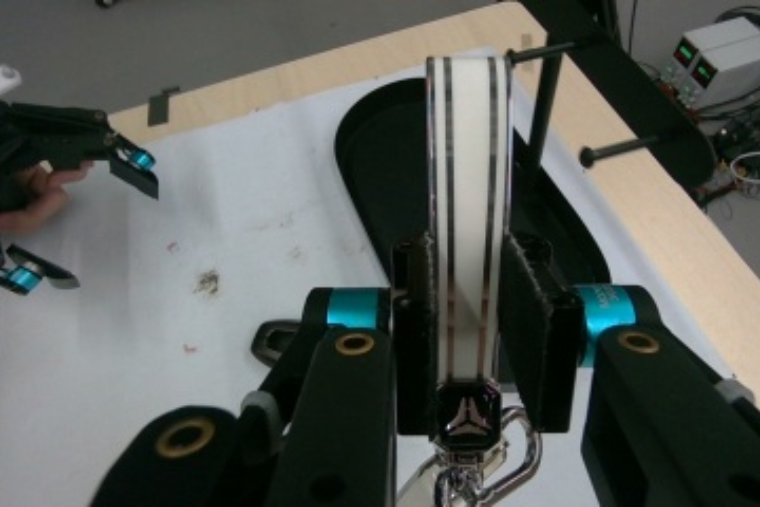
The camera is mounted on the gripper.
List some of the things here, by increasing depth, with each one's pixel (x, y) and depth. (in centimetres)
1. black metal hook stand: [552, 53], 21.7 cm
2. black tray: [381, 144], 43.2 cm

